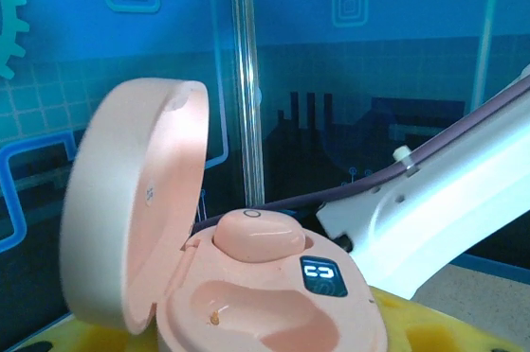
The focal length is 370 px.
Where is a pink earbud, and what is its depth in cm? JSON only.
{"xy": [250, 236], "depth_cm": 7.9}
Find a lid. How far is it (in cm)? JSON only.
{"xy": [137, 174], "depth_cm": 4.2}
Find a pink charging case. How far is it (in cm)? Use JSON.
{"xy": [263, 309], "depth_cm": 6.3}
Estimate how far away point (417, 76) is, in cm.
69.0
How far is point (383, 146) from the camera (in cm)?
76.9
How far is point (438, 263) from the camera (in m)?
0.197
